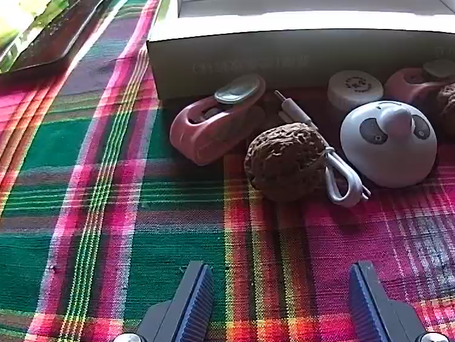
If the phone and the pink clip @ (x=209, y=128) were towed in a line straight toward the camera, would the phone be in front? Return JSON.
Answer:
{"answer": "no"}
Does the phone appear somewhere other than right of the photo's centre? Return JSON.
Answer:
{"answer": "yes"}
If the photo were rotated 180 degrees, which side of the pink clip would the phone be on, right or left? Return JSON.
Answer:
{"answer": "right"}
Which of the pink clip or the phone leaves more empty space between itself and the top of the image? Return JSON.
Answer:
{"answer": "the pink clip"}
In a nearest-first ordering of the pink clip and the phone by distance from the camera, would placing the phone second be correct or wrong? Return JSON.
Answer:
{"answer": "correct"}
